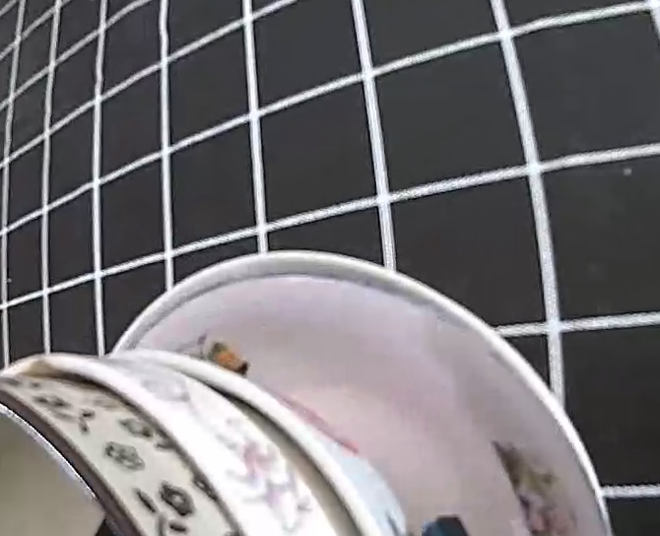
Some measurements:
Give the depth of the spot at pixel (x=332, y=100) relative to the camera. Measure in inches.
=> 8.0 in
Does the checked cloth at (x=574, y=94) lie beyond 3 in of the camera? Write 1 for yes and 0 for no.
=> 1
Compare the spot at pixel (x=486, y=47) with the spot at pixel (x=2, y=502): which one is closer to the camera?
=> the spot at pixel (x=2, y=502)
